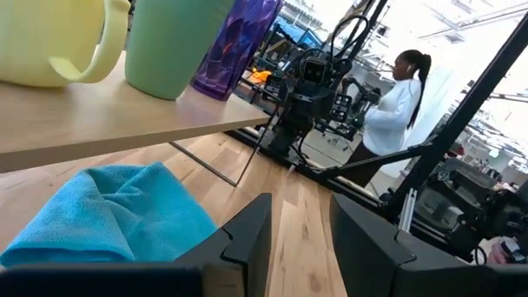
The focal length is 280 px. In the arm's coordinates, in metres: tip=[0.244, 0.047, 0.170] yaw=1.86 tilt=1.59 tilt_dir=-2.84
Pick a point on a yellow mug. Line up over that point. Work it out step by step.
Yellow mug: at (50, 29)
Where the gripper would land: below the image
Offset right in the image ≈ -0.159 m
Offset up in the image ≈ 0.076 m
Image right, in the arm's axes = (cos(yaw), sin(yaw)) = (cos(1.86), sin(1.86)) = (-0.285, 0.958)
Image up, in the arm's axes = (-sin(yaw), cos(yaw)) = (-0.958, -0.285)
Move = offset right × image right + offset up × image up = -0.159 × (-0.285, 0.958) + 0.076 × (-0.958, -0.285) = (-0.027, -0.174) m
Goal = tip + move = (0.244, 0.047) + (-0.027, -0.174) = (0.217, -0.127) m
Distance to move = √((-0.027)² + (-0.174)²) = 0.176 m
Lined up to begin with (within 0.02 m)? 0.176 ≥ 0.02, so no
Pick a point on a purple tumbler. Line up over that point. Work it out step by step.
Purple tumbler: at (252, 16)
Where the gripper would land: below the image
Offset right in the image ≈ -0.096 m
Offset up in the image ≈ 0.313 m
Image right, in the arm's axes = (cos(yaw), sin(yaw)) = (cos(1.86), sin(1.86)) = (-0.285, 0.958)
Image up, in the arm's axes = (-sin(yaw), cos(yaw)) = (-0.958, -0.285)
Move = offset right × image right + offset up × image up = -0.096 × (-0.285, 0.958) + 0.313 × (-0.958, -0.285) = (-0.272, -0.181) m
Goal = tip + move = (0.244, 0.047) + (-0.272, -0.181) = (-0.028, -0.134) m
Distance to move = √((-0.272)² + (-0.181)²) = 0.327 m
Lined up to begin with (within 0.02 m)? 0.327 ≥ 0.02, so no
